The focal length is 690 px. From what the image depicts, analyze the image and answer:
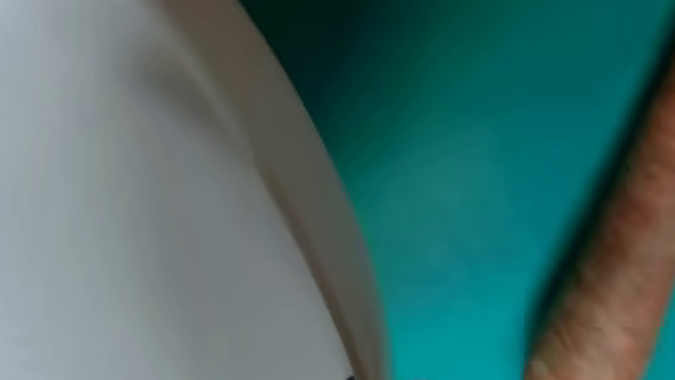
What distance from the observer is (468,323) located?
19.6 cm

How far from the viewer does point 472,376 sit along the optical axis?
0.680ft

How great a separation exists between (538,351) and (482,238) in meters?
0.032

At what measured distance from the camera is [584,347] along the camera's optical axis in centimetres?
16.3

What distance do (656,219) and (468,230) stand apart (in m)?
0.050

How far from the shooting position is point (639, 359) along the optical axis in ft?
0.530

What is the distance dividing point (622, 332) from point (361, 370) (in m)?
0.104

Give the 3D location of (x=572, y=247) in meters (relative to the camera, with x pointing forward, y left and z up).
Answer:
(0.176, -0.061, -0.015)

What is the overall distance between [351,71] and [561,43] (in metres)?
0.049

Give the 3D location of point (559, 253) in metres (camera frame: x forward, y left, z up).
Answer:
(0.178, -0.058, -0.017)

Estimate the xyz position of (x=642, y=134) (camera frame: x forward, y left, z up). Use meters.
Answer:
(0.145, -0.066, 0.012)

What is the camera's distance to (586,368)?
164 mm

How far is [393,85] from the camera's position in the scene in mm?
164

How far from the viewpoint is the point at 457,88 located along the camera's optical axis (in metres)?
0.161

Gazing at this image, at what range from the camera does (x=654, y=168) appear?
0.467ft

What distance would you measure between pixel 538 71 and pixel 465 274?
61mm

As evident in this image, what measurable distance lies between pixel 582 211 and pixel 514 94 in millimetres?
36

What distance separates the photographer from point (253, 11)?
16.2cm
